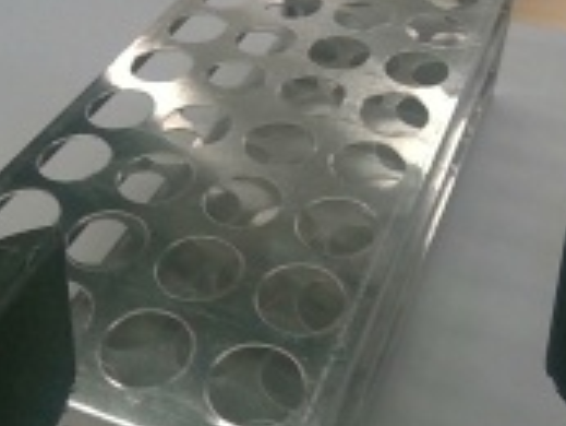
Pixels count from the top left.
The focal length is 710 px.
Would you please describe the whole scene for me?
A shiny metal rack with rows of round holes stretches diagonally across the view, resting on a pale surface. Dark gripper fingers show at the left and right edges. The holes appear to be empty, and lower layers of the rack can be glimpsed through some of them.
Distance, the metal rack near <289, 145> to the spot at <125, 221>?
4.8 cm.
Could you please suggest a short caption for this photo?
Metal rack with round holes
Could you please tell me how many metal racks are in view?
One
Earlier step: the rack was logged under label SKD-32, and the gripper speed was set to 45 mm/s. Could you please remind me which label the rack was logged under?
The rack was logged under label SKD-32.
